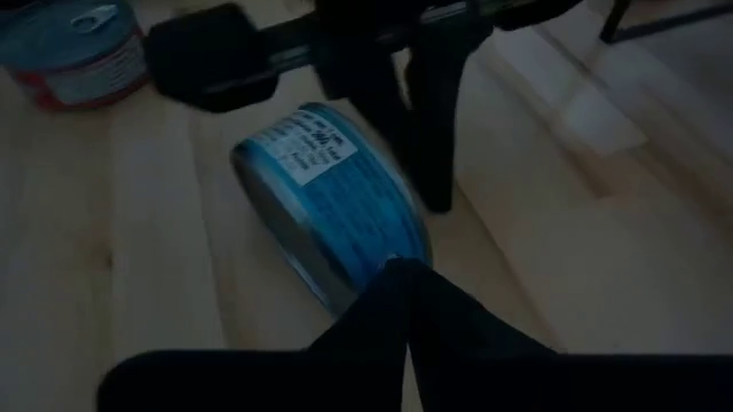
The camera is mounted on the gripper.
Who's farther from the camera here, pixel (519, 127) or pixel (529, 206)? The farther one is pixel (519, 127).
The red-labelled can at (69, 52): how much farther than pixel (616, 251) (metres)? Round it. Around 0.03 metres, I think.
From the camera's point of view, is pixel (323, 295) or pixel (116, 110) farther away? The more distant is pixel (116, 110).
